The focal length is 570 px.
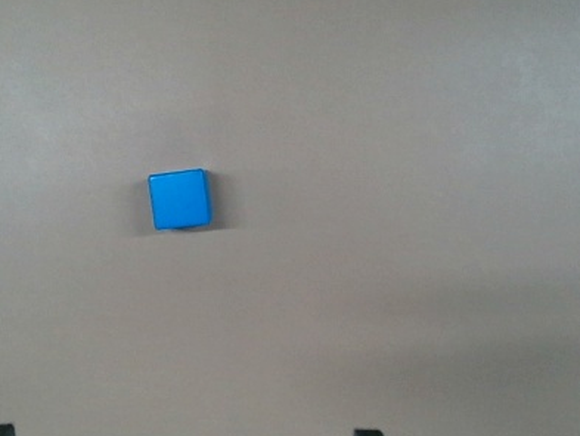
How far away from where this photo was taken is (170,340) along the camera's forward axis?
1.825ft

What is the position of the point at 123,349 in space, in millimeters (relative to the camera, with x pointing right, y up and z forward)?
(-167, -132, 553)

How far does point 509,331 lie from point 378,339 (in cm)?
12.9

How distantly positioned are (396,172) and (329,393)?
22.7 cm

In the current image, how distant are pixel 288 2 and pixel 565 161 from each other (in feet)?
1.000

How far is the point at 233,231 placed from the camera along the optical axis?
1.821ft

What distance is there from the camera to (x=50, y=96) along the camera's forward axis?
534 mm

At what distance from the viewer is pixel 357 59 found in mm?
554

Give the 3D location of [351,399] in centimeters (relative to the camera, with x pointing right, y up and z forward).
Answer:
(6.1, -18.1, 57.3)

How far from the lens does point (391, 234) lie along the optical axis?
1.859ft

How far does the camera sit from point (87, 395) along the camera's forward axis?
21.77 inches

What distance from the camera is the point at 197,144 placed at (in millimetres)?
547

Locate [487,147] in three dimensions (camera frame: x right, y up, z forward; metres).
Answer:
(0.187, 0.067, 0.569)

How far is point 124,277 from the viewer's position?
54.9 cm

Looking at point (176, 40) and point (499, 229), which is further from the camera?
point (499, 229)

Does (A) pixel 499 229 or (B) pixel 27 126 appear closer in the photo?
(B) pixel 27 126

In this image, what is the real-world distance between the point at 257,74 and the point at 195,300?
226 mm

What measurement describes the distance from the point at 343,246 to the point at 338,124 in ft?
0.382

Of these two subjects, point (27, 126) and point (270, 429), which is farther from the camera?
point (270, 429)

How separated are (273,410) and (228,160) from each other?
252mm

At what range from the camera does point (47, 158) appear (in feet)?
1.761
